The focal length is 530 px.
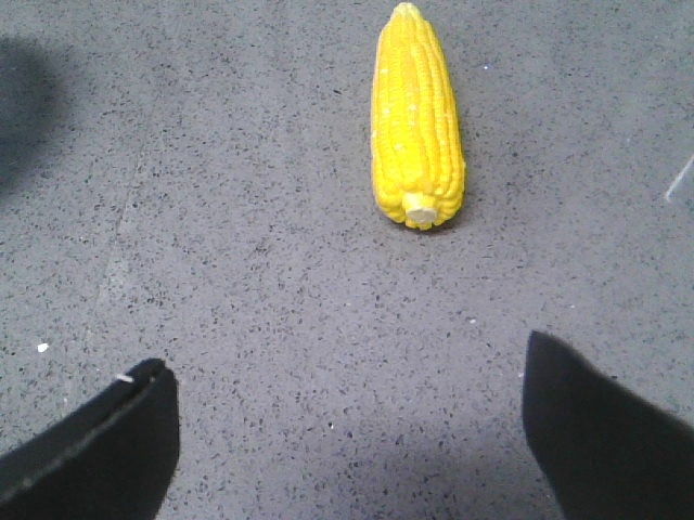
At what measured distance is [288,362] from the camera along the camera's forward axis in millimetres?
266

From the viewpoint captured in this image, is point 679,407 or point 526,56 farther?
point 526,56

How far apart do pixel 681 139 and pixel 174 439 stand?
351mm

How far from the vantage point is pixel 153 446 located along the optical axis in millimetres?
102

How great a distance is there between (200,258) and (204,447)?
10.2cm

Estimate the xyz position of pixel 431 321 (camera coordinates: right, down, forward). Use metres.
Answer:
(0.045, 0.038, 0.276)

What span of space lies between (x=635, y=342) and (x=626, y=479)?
0.707 ft

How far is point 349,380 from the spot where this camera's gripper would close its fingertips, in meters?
0.15

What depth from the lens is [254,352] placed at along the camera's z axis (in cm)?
26.9

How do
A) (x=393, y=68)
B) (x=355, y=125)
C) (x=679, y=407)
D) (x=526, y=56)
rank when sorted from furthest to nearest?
(x=526, y=56)
(x=355, y=125)
(x=393, y=68)
(x=679, y=407)

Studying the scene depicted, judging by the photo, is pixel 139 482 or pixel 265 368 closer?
pixel 139 482

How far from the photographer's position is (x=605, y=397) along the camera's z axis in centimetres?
9.0

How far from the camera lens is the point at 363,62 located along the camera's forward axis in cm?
38.1

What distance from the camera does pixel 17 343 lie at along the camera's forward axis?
0.27 metres

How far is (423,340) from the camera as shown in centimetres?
27.0

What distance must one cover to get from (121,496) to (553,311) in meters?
0.24

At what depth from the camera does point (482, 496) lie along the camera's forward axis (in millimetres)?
233

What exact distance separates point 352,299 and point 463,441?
0.09 metres

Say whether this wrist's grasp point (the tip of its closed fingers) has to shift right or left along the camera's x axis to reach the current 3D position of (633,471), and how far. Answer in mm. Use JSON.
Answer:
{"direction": "right", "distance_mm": 39}

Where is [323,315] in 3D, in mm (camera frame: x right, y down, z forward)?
(-10, 36, 278)

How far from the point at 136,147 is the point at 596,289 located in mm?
284

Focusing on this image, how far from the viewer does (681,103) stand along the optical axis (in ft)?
1.16

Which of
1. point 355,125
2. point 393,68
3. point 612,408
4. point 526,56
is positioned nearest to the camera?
point 612,408

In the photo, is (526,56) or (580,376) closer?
(580,376)

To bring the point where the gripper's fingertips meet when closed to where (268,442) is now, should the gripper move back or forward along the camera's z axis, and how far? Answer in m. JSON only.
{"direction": "forward", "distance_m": 0.130}

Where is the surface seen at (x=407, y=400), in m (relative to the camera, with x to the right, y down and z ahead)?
(0.030, 0.073, 0.255)

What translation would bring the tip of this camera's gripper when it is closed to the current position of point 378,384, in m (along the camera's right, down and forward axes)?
(0.014, 0.034, 0.143)
